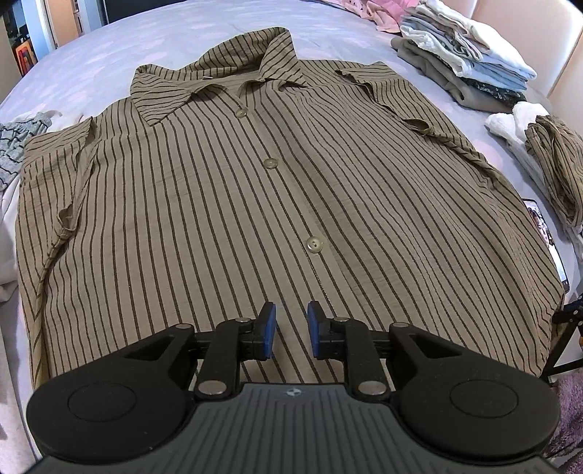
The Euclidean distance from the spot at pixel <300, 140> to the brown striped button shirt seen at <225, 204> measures 11.7 cm.
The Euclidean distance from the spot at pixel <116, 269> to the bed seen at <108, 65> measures 59.2 cm.
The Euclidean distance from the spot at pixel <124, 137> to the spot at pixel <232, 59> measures 21.7 cm.
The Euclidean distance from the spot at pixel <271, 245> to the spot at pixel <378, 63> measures 43.9 cm.
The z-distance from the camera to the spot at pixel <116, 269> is 20.0 cm.
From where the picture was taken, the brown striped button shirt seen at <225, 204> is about 24.3 cm away.
